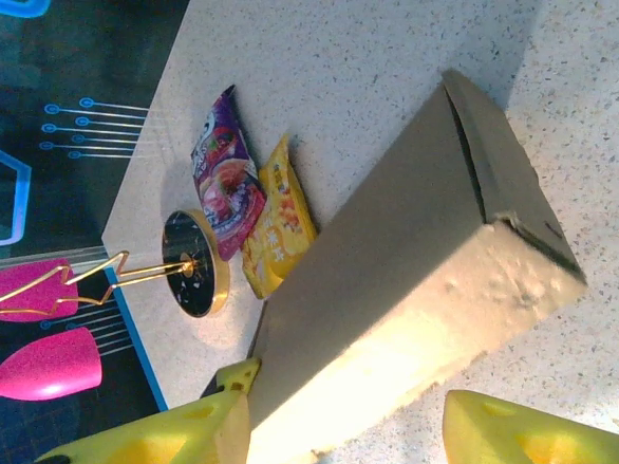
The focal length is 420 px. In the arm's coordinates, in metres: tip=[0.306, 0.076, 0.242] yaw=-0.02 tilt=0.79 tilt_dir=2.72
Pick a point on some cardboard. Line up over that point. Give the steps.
Cardboard: at (445, 256)
Spot straight below the gripper: (521, 305)
Gap right in the image ≈ -0.024 m
Gap up in the image ≈ 0.021 m
Image right, in the arm's axes = (cos(yaw), sin(yaw)) = (cos(-0.02), sin(-0.02)) = (1.000, -0.020)
Image up, in the arm's axes = (-sin(yaw), cos(yaw)) = (0.020, 1.000)
Move = gap right × image right + gap up × image up = -0.024 × (1.000, -0.020) + 0.021 × (0.020, 1.000) = (-0.024, 0.021) m
New position = tip + move = (0.306, 0.076) + (-0.024, 0.021) = (0.282, 0.097) m
Length of the move = √((-0.024)² + 0.021²) = 0.032 m
Lined up before the move (within 0.02 m)? 0.032 ≥ 0.02, so no
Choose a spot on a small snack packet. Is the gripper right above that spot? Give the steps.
Small snack packet: at (230, 195)
Spot straight below the gripper: (521, 305)
Gap right in the image ≈ -0.327 m
Gap up in the image ≈ 0.040 m
Image right, in the arm's axes = (cos(yaw), sin(yaw)) = (cos(-0.02), sin(-0.02)) = (1.000, -0.020)
Image up, in the arm's axes = (-sin(yaw), cos(yaw)) = (0.020, 1.000)
Move = gap right × image right + gap up × image up = -0.327 × (1.000, -0.020) + 0.040 × (0.020, 1.000) = (-0.326, 0.047) m
New position = tip + move = (0.306, 0.076) + (-0.326, 0.047) = (-0.020, 0.123) m
Length of the move = √((-0.326)² + 0.047²) = 0.329 m
Lined up (within 0.02 m)? 0.329 ≥ 0.02, so no
